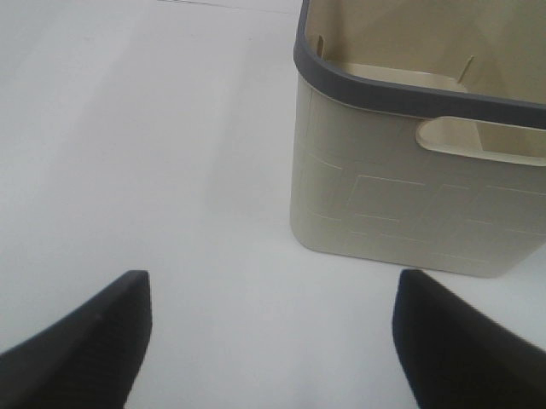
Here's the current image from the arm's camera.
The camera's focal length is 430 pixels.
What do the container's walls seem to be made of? Plastic, by the look of it.
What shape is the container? It looks like an open box with rounded corners.
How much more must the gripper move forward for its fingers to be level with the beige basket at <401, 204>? The beige basket at <401, 204> is 19.5 centimetres ahead.
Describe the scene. An open container in a beige or greyish-tan colour, with a dark rim, sits on a plain white surface at the upper right. Two dark gripper fingers poke in from the bottom corners. The rest of the surface in view is empty.
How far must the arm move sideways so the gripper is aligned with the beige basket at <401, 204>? 10.1 centimetres right, roughly.
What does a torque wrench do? It tightens a bolt or nut to a set amount of torque.
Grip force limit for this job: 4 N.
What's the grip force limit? 4 N
